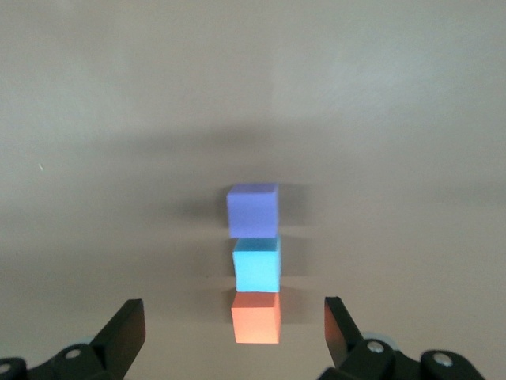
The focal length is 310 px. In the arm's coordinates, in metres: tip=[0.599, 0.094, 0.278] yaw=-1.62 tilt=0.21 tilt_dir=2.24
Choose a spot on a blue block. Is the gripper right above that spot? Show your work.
Blue block: pixel (251, 202)
Spot straight below the gripper: (272, 195)
Error right in the image ≈ -0.026 m
Error up in the image ≈ -0.009 m
Image right, in the arm's axes = (cos(yaw), sin(yaw)) = (cos(-1.62), sin(-1.62)) = (-0.049, -0.999)
Image up, in the arm's axes = (-sin(yaw), cos(yaw)) = (0.999, -0.049)
Move = error right * image right + error up * image up = -0.026 * (-0.049, -0.999) + (-0.009) * (0.999, -0.049) = (-0.008, 0.026) m
Goal = tip + move = (0.599, 0.094) + (-0.008, 0.026) = (0.591, 0.120) m
Distance to move = sqrt((-0.008)^2 + 0.026^2) = 0.027 m
Lined up (within 0.02 m)? 0.027 >= 0.02, so no
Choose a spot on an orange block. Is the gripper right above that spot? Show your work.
Orange block: pixel (255, 310)
Spot straight below the gripper: (272, 195)
Error right in the image ≈ -0.024 m
Error up in the image ≈ -0.168 m
Image right, in the arm's axes = (cos(yaw), sin(yaw)) = (cos(-1.62), sin(-1.62)) = (-0.049, -0.999)
Image up, in the arm's axes = (-sin(yaw), cos(yaw)) = (0.999, -0.049)
Move = error right * image right + error up * image up = -0.024 * (-0.049, -0.999) + (-0.168) * (0.999, -0.049) = (-0.167, 0.032) m
Goal = tip + move = (0.599, 0.094) + (-0.167, 0.032) = (0.432, 0.126) m
Distance to move = sqrt((-0.167)^2 + 0.032^2) = 0.170 m
Lined up (within 0.02 m)? 0.170 >= 0.02, so no
